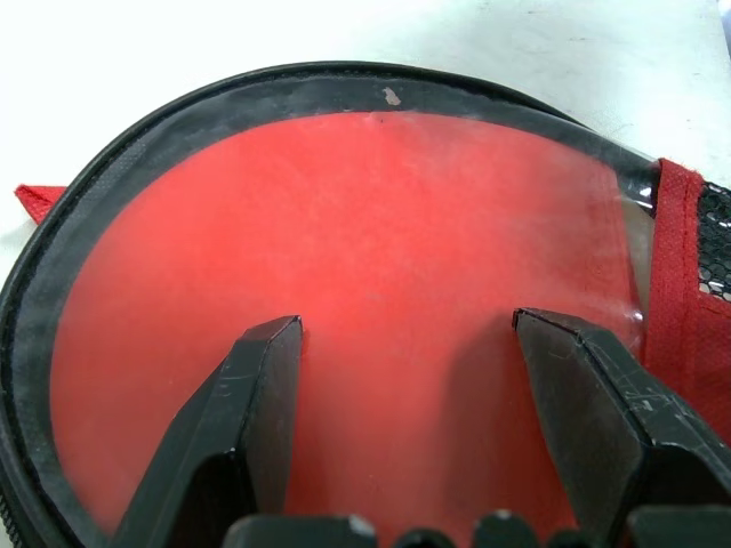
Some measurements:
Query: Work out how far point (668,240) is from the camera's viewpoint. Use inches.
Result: Estimated at 4.6 in.
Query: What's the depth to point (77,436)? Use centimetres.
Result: About 8.9 cm.
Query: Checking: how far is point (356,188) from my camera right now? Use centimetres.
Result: It's 12.7 cm away.
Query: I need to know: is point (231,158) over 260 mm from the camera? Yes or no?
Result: No
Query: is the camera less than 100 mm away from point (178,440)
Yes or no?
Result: Yes
